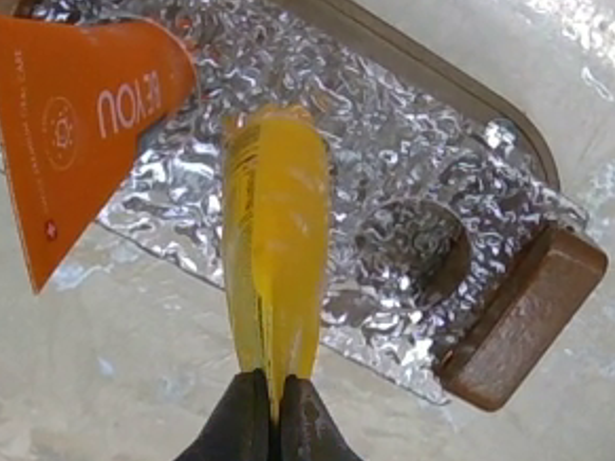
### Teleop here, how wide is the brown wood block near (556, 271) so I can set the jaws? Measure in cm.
2.2

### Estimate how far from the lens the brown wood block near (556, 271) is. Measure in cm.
23.3

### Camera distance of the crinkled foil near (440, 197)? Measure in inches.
9.3

